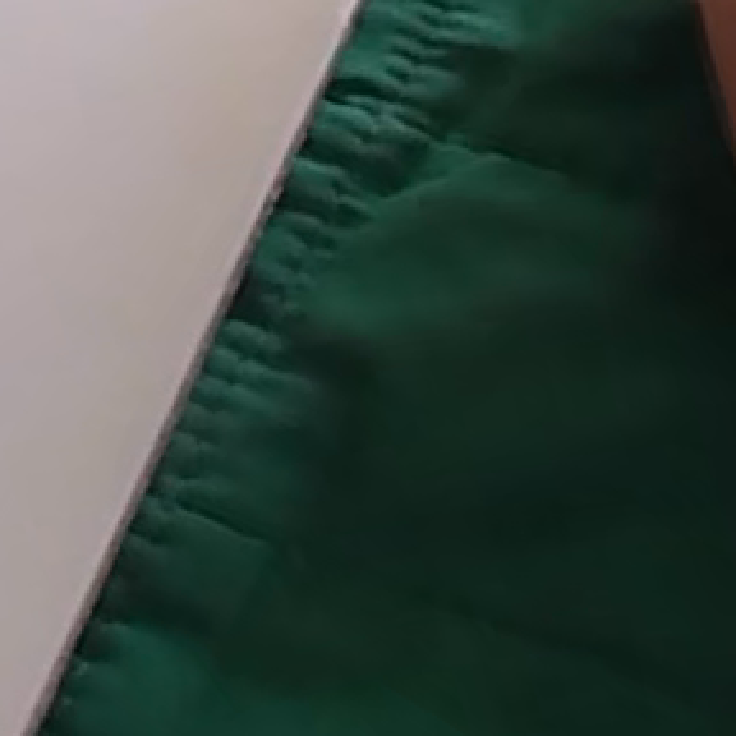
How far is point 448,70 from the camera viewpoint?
265 mm

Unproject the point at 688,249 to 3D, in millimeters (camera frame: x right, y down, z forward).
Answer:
(51, -19, 237)

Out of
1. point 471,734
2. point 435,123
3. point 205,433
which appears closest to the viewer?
point 471,734

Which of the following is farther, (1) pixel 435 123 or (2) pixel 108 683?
(1) pixel 435 123

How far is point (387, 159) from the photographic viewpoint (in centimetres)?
25.8

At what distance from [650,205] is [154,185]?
0.267 feet

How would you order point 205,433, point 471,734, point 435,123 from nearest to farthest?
point 471,734 < point 205,433 < point 435,123

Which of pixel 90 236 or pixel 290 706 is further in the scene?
pixel 90 236

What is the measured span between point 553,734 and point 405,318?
71 mm

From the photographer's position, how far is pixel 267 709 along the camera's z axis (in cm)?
21.0

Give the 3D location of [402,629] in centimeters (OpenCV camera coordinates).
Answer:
(0.5, 3.9, 21.6)

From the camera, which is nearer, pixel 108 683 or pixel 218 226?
pixel 108 683

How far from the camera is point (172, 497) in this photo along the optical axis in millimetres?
225

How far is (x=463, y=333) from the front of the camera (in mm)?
236

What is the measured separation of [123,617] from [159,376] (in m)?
0.037

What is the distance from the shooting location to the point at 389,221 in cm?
25.1

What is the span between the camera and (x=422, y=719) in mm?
208

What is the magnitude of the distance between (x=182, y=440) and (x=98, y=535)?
23 millimetres

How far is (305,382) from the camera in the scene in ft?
0.767

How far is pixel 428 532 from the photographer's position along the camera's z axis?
222mm

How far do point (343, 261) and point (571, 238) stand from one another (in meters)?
0.038

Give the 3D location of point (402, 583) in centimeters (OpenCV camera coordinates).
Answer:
(0.5, 3.2, 21.9)
